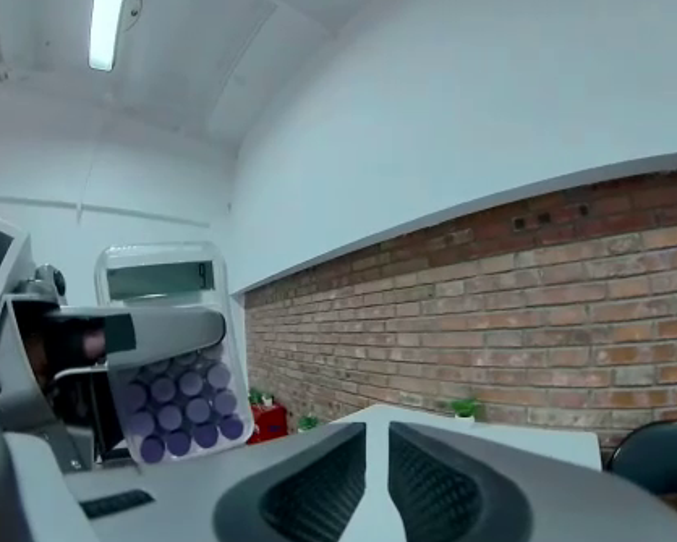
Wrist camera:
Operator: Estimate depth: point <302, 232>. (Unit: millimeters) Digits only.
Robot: 1287
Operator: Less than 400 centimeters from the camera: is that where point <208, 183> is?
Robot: yes
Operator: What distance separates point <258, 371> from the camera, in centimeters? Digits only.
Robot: 193.3
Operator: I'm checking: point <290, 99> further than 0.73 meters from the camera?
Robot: yes
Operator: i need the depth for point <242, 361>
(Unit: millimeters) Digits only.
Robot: 2162
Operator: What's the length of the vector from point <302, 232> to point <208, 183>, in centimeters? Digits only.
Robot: 177.7
